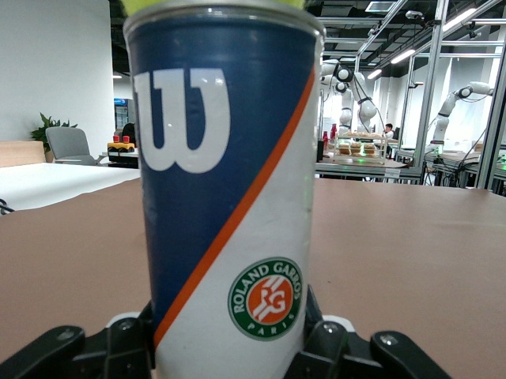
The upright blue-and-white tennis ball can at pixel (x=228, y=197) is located 0.094 meters from the end effector's fingertips.
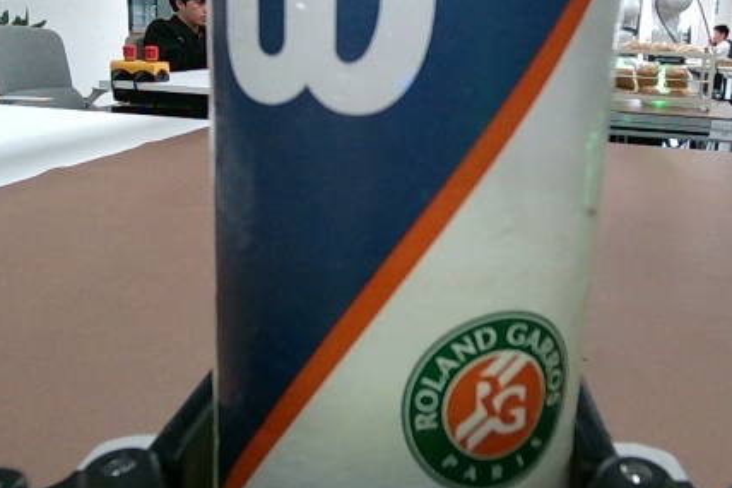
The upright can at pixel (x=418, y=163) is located 0.098 meters from the end effector's fingertips.
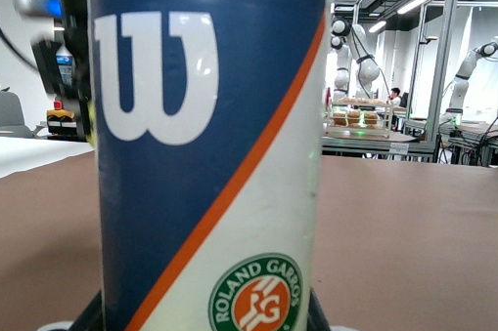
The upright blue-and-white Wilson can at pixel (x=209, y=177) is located 0.093 meters from the end effector's fingertips.
